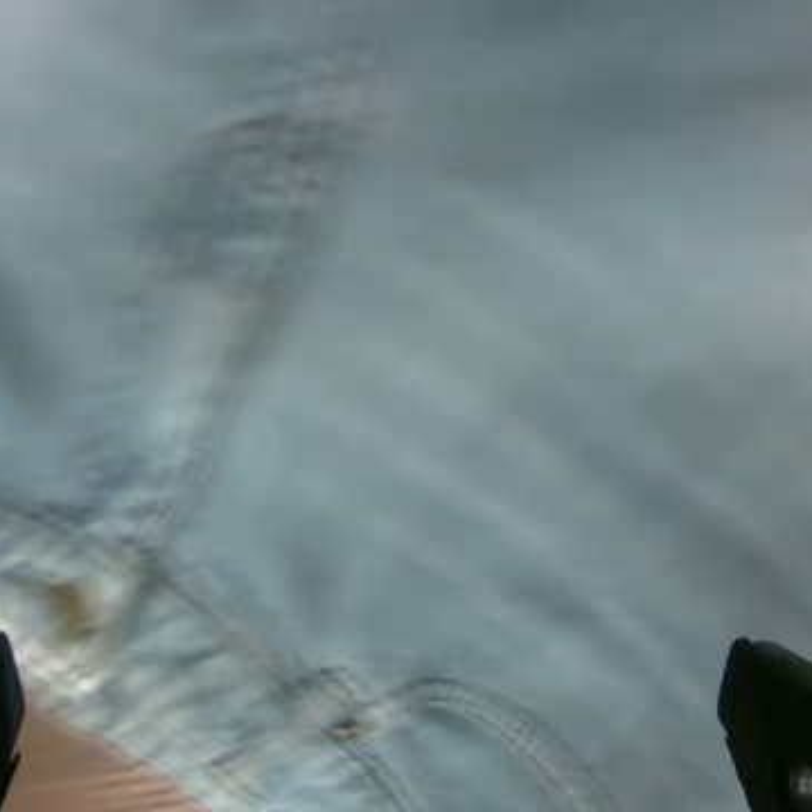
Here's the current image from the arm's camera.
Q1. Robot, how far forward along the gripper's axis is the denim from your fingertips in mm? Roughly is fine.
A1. 131 millimeters

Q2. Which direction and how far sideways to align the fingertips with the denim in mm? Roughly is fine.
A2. Left by 4 millimeters

